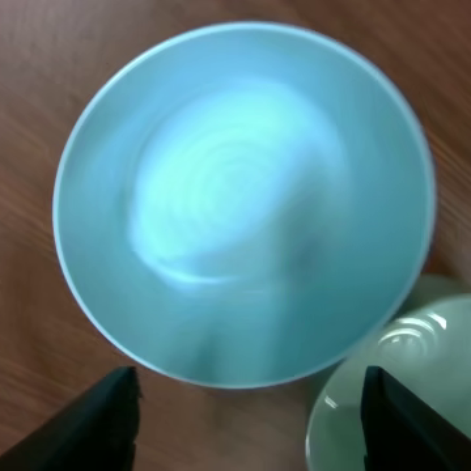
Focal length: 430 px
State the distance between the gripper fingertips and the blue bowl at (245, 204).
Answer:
The blue bowl at (245, 204) is 9.5 centimeters away.
